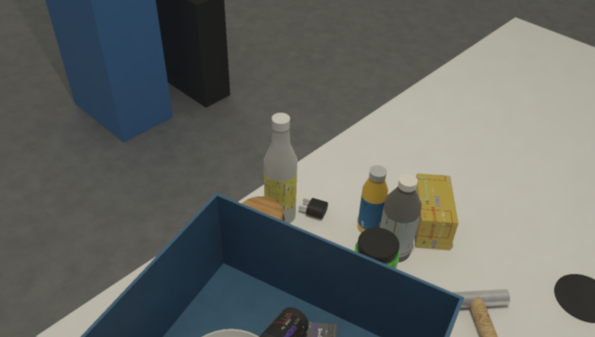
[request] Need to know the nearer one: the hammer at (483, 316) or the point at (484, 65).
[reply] The hammer at (483, 316).
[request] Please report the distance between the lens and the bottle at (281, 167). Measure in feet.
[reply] About 3.2 feet.
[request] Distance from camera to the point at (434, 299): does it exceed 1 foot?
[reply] Yes.
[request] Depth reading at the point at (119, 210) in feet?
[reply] About 6.6 feet.
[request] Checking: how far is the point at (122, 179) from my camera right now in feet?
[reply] About 6.9 feet.
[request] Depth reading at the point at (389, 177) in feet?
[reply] About 3.9 feet.
